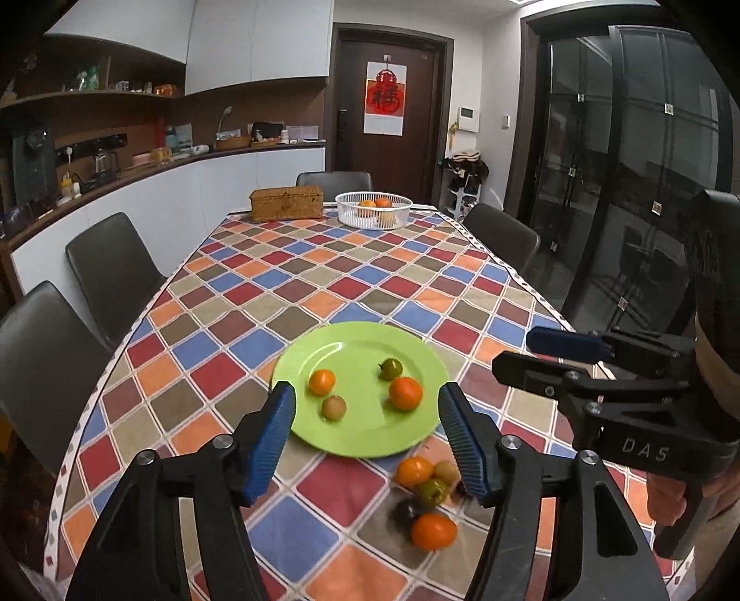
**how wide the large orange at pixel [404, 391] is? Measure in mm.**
39

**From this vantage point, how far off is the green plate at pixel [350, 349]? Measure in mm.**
406

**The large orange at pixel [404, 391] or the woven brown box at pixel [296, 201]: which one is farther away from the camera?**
woven brown box

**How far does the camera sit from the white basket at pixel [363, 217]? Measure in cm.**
84.5

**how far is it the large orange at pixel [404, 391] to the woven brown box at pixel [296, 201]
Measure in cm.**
80.4

